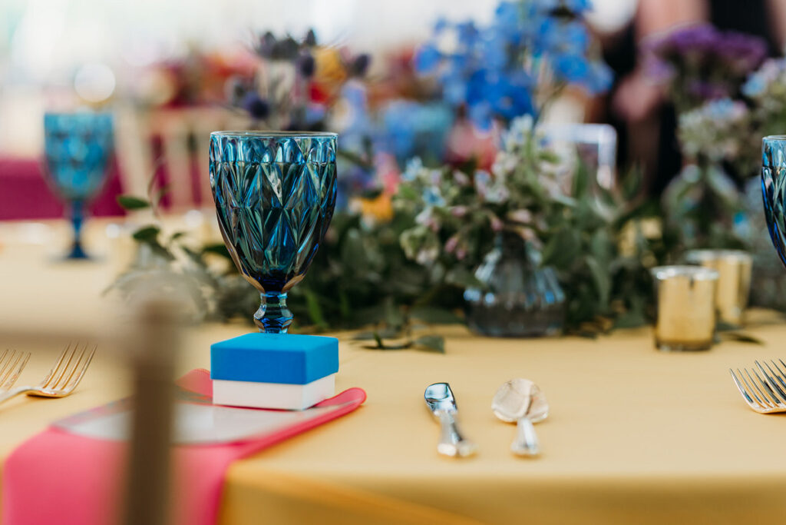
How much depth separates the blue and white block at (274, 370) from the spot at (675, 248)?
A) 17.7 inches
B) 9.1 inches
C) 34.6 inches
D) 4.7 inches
A
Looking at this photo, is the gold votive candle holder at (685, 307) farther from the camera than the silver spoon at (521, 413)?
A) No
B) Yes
B
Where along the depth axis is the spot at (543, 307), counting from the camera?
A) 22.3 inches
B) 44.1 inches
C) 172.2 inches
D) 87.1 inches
B
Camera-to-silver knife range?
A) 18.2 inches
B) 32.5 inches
B
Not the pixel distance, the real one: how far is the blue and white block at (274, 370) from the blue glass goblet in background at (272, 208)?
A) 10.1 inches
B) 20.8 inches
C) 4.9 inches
C
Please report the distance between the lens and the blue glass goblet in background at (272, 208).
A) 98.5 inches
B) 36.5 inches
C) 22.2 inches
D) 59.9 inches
B
